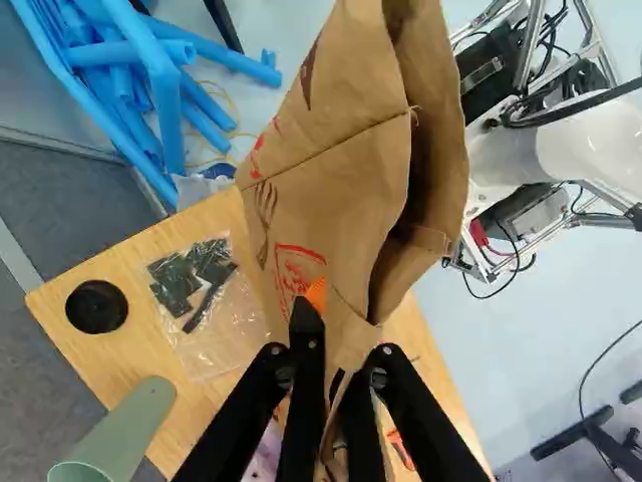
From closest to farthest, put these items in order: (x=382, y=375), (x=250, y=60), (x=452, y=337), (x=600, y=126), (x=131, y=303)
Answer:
(x=382, y=375) < (x=600, y=126) < (x=131, y=303) < (x=250, y=60) < (x=452, y=337)

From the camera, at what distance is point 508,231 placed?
68.7cm

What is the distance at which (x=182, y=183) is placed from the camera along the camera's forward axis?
0.692 meters

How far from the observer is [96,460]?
26.8 cm

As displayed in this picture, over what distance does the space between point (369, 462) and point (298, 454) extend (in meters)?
0.024

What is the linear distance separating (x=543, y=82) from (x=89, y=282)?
991 mm

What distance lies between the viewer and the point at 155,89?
604 millimetres

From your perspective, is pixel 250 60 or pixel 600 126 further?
pixel 250 60

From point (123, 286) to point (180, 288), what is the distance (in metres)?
0.092

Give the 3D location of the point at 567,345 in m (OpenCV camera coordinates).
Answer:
(1.352, 0.546, 1.330)

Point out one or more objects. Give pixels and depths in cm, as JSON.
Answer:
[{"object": "green tumbler", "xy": [124, 432], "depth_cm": 31.5}, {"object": "round black cap", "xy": [97, 306], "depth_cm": 37.8}]

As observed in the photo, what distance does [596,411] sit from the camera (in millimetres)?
1444

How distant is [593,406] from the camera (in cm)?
143.4

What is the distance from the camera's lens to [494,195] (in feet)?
1.814

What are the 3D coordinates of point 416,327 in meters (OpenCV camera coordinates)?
(0.159, 0.143, 0.439)

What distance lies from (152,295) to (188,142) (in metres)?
0.836

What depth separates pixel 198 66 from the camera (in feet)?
3.114

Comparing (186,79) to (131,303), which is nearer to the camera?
(131,303)
